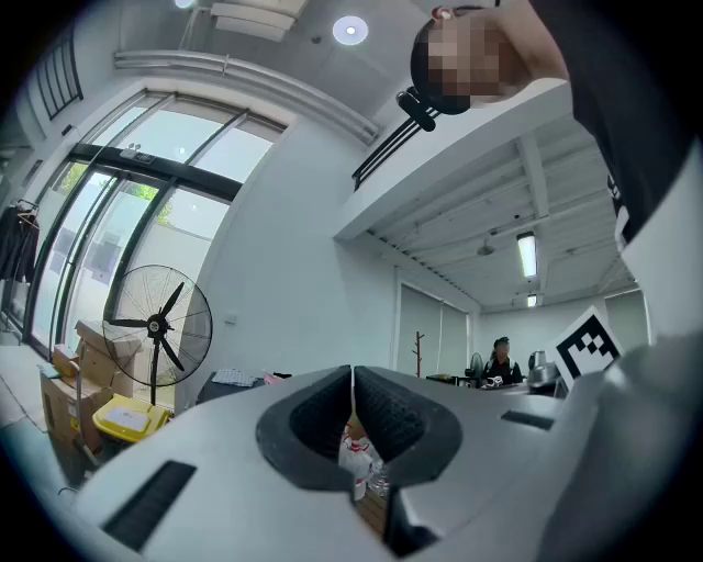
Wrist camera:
Is pixel 443,283 further back in the scene than pixel 245,243?
Answer:
Yes
i need the depth for pixel 405,158
Give it in m. Digits only.
Answer:
1.23
Roughly how far is pixel 270,198 from pixel 500,324 in the actual scene? Give it in m. Digits only.
Answer:
6.62
Which would the camera see as farther away: pixel 500,324 or pixel 352,346?
Answer:
pixel 500,324
